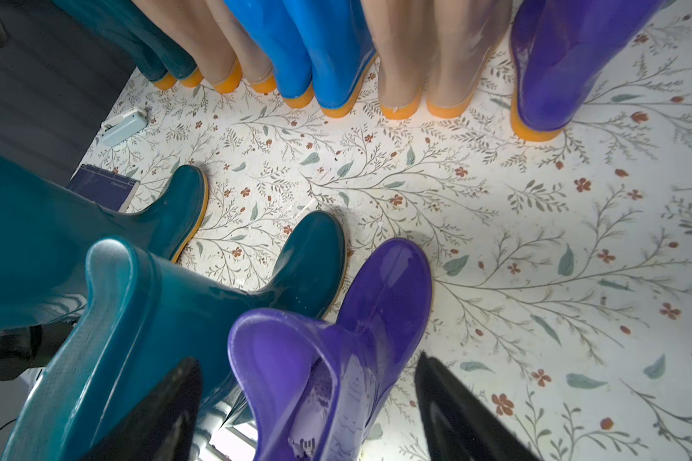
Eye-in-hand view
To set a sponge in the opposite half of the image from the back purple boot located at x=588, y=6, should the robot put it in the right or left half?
left

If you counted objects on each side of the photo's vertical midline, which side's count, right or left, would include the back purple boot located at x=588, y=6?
right

